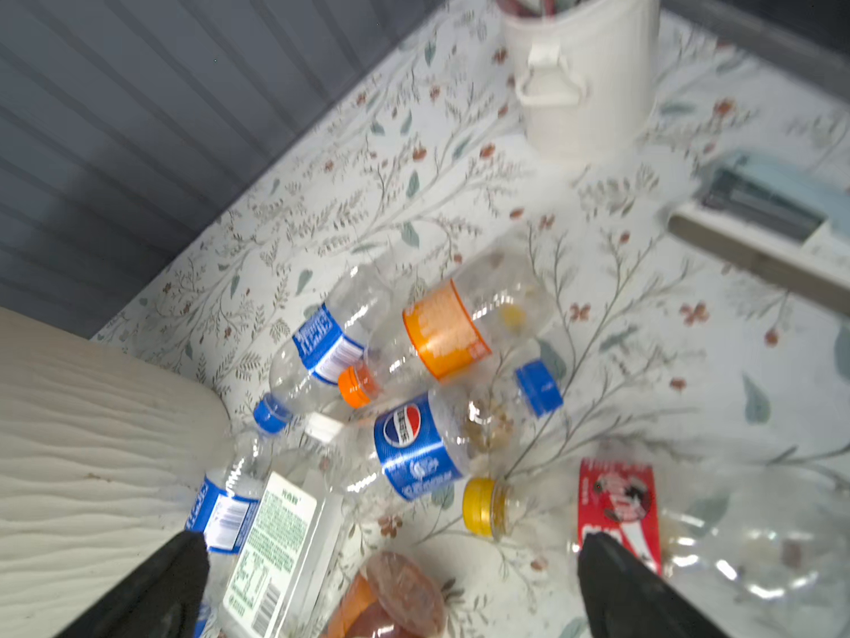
(1) How far is the stapler from me, looking through this camera (cm)? Reply in plain English.
Solution: Somewhere near 19.0 centimetres.
(2) Tell me the distance from the camera to the blue-capped bottle at <415, 450>. Answer in cm. Reply in plain English.
Solution: 22.7 centimetres from the camera.
(3) Guess the length of the blue-capped bottle at <415, 450>. Answer in cm. Reply in plain English.
Solution: About 15.0 centimetres.
